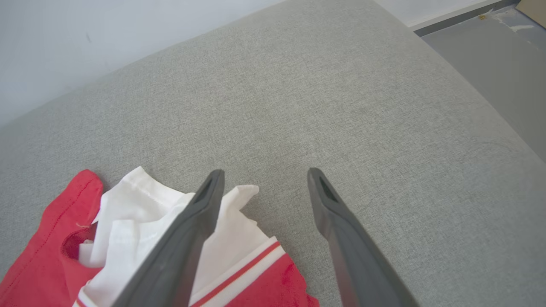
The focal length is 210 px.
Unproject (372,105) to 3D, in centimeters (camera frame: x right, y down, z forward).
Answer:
(10.5, -6.9, 21.9)

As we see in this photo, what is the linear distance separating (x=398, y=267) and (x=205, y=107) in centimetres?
24.7

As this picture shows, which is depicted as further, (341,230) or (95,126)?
(95,126)

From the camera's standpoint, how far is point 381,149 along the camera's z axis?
19.8 cm

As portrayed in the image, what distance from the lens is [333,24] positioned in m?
0.284

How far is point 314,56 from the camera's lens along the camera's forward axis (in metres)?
0.258

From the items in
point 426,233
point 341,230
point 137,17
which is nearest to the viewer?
point 341,230

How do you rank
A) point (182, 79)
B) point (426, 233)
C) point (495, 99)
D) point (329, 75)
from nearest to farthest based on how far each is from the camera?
point (426, 233) → point (329, 75) → point (182, 79) → point (495, 99)

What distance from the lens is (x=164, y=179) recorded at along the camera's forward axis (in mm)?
211

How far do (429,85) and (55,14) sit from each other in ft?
1.926

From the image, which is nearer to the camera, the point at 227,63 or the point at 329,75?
the point at 329,75

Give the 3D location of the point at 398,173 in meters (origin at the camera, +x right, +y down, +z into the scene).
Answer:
(0.114, 0.003, 0.188)

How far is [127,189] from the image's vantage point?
20.1cm

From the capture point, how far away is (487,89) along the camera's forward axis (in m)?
0.574

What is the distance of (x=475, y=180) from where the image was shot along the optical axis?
0.593ft

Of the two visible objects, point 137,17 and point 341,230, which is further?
point 137,17

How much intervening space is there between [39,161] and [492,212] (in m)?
0.494

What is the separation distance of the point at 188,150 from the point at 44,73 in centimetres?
44.7

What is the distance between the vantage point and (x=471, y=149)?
0.629 ft

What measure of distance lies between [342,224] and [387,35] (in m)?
0.301

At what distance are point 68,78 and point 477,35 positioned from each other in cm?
118.9

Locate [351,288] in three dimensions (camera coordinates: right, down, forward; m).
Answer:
(0.024, 0.036, 0.062)

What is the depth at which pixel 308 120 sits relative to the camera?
21.9 cm
